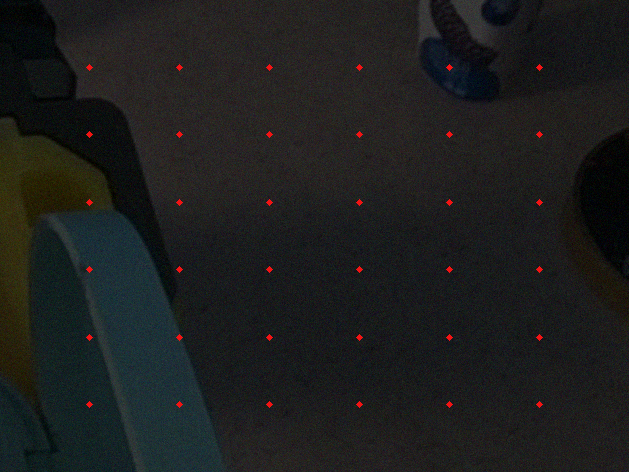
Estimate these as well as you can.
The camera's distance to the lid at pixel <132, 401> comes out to 83mm.
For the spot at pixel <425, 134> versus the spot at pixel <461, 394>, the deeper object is the spot at pixel <425, 134>.
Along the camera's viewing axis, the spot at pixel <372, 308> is 480mm out.
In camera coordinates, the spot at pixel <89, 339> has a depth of 110mm.
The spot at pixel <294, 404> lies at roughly 440mm from the camera.
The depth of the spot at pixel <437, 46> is 575mm.
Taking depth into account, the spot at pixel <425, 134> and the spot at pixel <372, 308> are 136mm apart.
